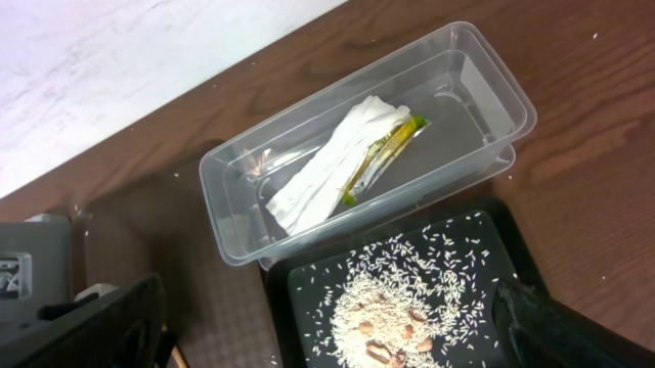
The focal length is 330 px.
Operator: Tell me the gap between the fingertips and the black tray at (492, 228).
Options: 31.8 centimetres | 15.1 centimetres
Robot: 31.8 centimetres
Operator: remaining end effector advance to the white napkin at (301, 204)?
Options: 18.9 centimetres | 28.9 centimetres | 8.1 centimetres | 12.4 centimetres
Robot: 28.9 centimetres
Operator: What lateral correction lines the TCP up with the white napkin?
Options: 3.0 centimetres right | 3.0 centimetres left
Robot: 3.0 centimetres left
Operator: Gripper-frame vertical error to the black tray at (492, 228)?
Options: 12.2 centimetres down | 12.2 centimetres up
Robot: 12.2 centimetres down
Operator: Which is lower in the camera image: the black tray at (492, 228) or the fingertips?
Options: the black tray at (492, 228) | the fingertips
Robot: the fingertips
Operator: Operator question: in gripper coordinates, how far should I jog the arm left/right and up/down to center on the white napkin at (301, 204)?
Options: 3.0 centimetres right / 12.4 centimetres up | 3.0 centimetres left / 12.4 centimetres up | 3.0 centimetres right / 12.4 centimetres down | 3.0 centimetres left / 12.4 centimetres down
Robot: 3.0 centimetres left / 12.4 centimetres down
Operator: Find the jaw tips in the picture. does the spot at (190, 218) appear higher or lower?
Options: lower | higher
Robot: higher
